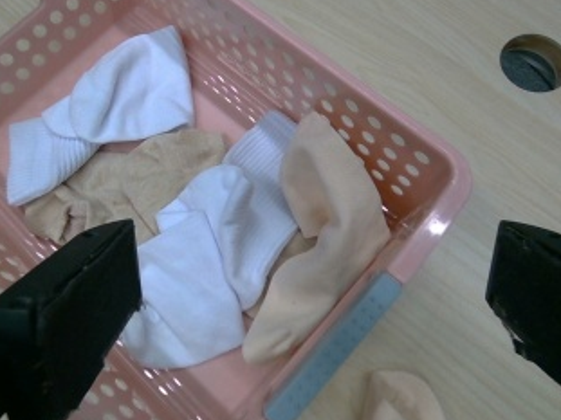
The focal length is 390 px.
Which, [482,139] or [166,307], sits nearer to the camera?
[166,307]

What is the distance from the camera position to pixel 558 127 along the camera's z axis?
0.890 feet

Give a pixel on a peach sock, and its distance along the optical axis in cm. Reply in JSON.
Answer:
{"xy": [321, 238], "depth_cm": 20.5}

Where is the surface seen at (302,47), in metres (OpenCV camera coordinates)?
(0.011, -0.084, 0.204)

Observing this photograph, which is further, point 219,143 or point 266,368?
point 219,143

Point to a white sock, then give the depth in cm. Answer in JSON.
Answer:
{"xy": [208, 265], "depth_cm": 23.3}

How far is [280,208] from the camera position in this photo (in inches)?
9.83

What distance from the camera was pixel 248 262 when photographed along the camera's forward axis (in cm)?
23.5

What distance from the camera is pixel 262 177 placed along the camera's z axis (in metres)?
0.258

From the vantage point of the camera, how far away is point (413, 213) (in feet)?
0.690

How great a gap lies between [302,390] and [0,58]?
11.16 inches

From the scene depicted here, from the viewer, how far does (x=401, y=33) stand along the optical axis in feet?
0.974

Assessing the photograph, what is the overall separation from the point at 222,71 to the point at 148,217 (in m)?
0.123

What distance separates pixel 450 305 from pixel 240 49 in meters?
0.209

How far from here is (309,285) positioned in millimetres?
203

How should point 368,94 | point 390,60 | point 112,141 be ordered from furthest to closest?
point 390,60 → point 112,141 → point 368,94

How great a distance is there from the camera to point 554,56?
0.967 feet

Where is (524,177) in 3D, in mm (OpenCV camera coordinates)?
(164, -22, 264)

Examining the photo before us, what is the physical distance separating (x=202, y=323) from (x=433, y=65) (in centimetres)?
24.3
